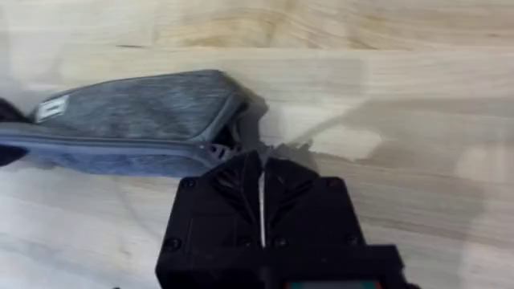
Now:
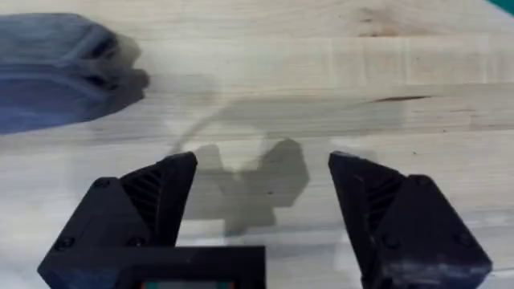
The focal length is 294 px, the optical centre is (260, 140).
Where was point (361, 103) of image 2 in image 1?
out of view
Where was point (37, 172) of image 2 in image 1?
[166, 207]
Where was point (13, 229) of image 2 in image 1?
[143, 250]
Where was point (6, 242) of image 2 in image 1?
[137, 259]
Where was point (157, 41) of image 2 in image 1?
[285, 101]
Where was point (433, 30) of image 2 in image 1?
out of view
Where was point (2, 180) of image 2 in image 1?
[141, 207]
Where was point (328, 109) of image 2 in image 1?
[484, 208]
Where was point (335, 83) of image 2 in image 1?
[500, 176]
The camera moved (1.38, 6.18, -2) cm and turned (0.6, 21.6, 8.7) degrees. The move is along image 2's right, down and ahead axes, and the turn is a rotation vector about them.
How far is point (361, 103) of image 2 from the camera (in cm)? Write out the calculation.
In image 1: out of view, so can't triangulate
Estimated depth ≈ 27.5 cm
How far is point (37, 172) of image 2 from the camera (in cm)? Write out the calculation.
In image 1: (166, 207)
Lens distortion: small
With the camera's turn undone = (166, 207) rotated by (-0.6, -21.6, -8.7) degrees = (35, 252)
Disparity in y = 252 - 172 = 80 px
Pixels from centre = 252 - 140 = 112 px
Depth = (focal length · move down - pixels from centre · move ahead) / disparity = (294 · 6.18 - 112 · (-2)) / 80 = (1816.92 - (-224)) / 80 = 2040.92 / 80 = 25.5 cm
